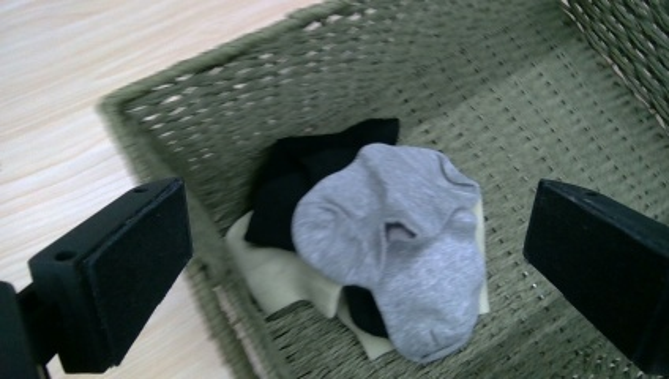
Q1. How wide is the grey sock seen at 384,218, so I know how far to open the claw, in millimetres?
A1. My estimate is 121 millimetres.

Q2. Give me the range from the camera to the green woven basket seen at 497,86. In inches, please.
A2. It's about 11.8 inches away.

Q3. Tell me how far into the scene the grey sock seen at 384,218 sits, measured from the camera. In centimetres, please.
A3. It's 21.0 centimetres away.

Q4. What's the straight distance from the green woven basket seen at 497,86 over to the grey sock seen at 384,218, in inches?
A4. Best guess: 7.1 inches.

